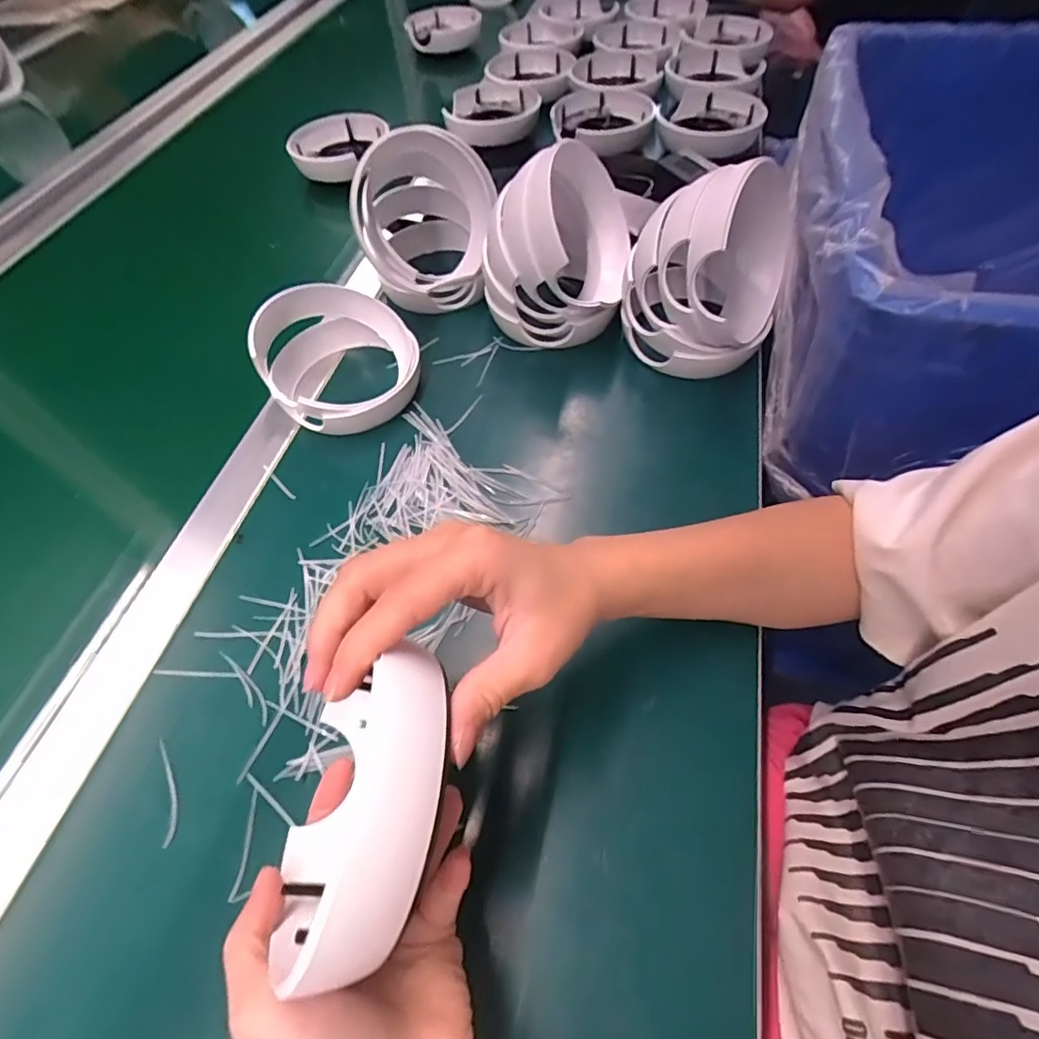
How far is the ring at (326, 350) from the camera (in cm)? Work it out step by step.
Edges: (249, 355), (420, 355)
Actual size ~ 13.4 cm
Size in pixels = 420 - 249 = 171 px
Focal length ~ 550 px
Depth = focal length * actual size / size in pixels = 550 * 13.4 / 171 = 43.1 cm
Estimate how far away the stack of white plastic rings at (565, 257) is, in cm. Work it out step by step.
Edges: (562, 139), (561, 349)
Actual size ~ 16.9 cm
Size in pixels = sqrt((562 - 561)**2 + (349 - 139)**2) = 210 px
Depth = focal length * actual size / size in pixels = 550 * 16.9 / 210 = 44.3 cm
